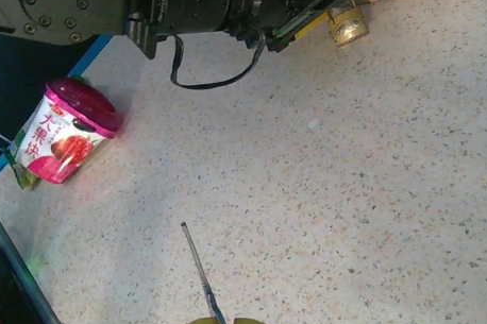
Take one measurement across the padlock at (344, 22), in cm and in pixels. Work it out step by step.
Actual size ≈ 2.9 cm
Edge pixels: (330, 29), (361, 15)
Size in pixels = √((361 − 330)² + (29 − 15)²) = 34 px
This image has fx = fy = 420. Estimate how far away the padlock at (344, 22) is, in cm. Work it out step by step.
Depth = focal length × actual size / size in pixels = 420 × 2.9 / 34 = 35.8 cm
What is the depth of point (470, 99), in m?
0.29
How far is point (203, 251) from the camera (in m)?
0.35
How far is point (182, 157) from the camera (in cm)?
43.0
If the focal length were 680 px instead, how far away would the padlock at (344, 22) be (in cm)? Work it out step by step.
Depth = focal length × actual size / size in pixels = 680 × 2.9 / 34 = 58.0 cm
